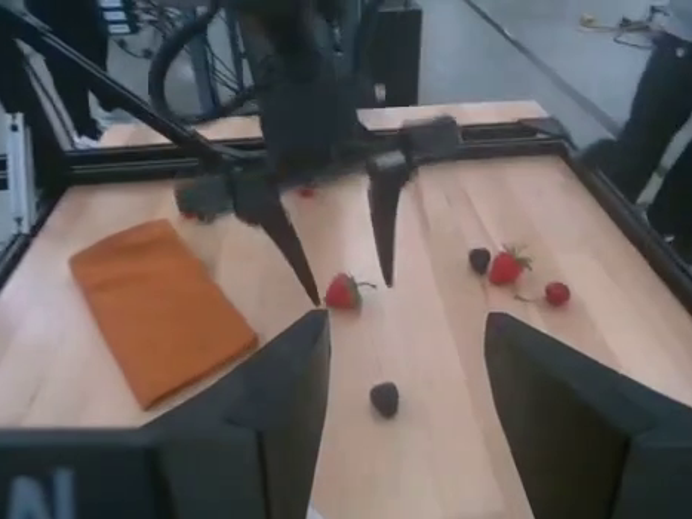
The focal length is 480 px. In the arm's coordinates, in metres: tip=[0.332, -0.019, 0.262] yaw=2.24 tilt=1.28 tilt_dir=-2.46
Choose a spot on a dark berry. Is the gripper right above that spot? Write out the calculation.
Dark berry: at (477, 257)
Where the gripper would land: below the image
Offset right in the image ~ 0.107 m
Offset up in the image ~ 0.345 m
Image right, in the arm's axes = (cos(yaw), sin(yaw)) = (cos(2.24), sin(2.24)) = (-0.620, 0.784)
Image up, in the arm's axes = (-sin(yaw), cos(yaw)) = (-0.784, -0.620)
Move = offset right * image right + offset up * image up = 0.107 * (-0.620, 0.784) + 0.345 * (-0.784, -0.620) = (-0.337, -0.130) m
Target = tip + move = (0.332, -0.019) + (-0.337, -0.130) = (-0.005, -0.149) m
Length of the move = sqrt((-0.337)**2 + (-0.130)**2) = 0.361 m
Lined up (within 0.02 m)? 0.361 >= 0.02, so no
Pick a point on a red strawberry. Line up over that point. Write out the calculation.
Red strawberry: at (507, 266)
Where the gripper would land: below the image
Offset right in the image ~ 0.133 m
Offset up in the image ~ 0.323 m
Image right, in the arm's axes = (cos(yaw), sin(yaw)) = (cos(2.24), sin(2.24)) = (-0.620, 0.784)
Image up, in the arm's axes = (-sin(yaw), cos(yaw)) = (-0.784, -0.620)
Move = offset right * image right + offset up * image up = 0.133 * (-0.620, 0.784) + 0.323 * (-0.784, -0.620) = (-0.336, -0.096) m
Target = tip + move = (0.332, -0.019) + (-0.336, -0.096) = (-0.004, -0.115) m
Length of the move = sqrt((-0.336)**2 + (-0.096)**2) = 0.349 m
Already lined up (within 0.02 m)? 0.349 >= 0.02, so no
